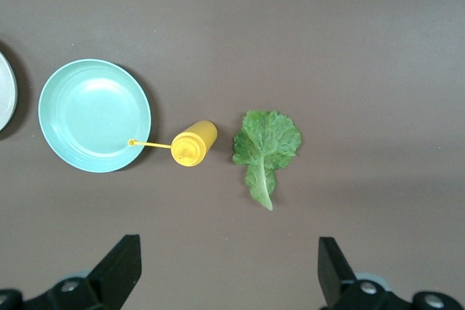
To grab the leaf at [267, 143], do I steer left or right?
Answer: Right.
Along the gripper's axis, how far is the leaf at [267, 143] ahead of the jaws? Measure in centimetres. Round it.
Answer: Estimated 37 cm.
